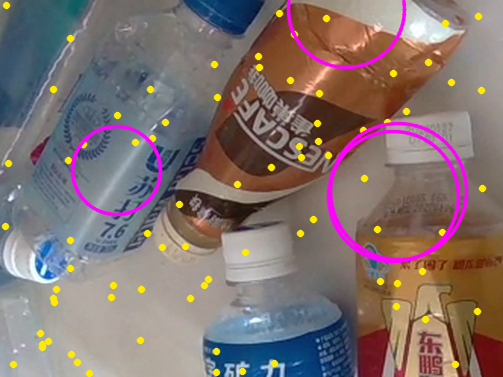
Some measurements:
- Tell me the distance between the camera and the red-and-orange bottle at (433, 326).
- 19.6 centimetres
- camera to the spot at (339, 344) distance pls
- 23.7 centimetres
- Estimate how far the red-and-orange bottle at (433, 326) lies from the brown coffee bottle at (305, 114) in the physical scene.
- 8.4 centimetres
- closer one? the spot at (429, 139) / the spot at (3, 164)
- the spot at (429, 139)
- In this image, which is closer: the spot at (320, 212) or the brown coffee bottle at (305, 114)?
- the brown coffee bottle at (305, 114)
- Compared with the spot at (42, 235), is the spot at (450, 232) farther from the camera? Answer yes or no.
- no
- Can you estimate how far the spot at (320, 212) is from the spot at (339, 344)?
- 6.3 centimetres
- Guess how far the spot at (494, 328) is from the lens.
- 19.6 centimetres
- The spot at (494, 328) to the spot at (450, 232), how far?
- 3.6 centimetres
